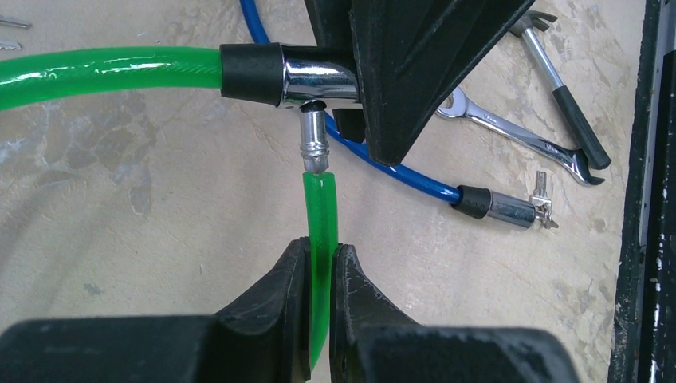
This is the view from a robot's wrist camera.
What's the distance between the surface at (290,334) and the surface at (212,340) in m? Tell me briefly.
Straight line: 0.034 m.
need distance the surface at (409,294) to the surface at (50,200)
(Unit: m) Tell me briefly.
Around 0.248 m.
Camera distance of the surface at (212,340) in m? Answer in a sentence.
Its depth is about 0.034 m.
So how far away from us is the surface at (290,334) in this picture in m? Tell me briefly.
Roughly 0.065 m.
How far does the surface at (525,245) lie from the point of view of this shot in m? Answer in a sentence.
The surface at (525,245) sits about 0.278 m away.
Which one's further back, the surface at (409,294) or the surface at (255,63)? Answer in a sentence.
The surface at (409,294) is further.
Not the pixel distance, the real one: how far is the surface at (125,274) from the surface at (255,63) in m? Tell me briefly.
Approximately 0.179 m.
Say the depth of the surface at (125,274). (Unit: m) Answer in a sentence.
I'd say 0.216 m.
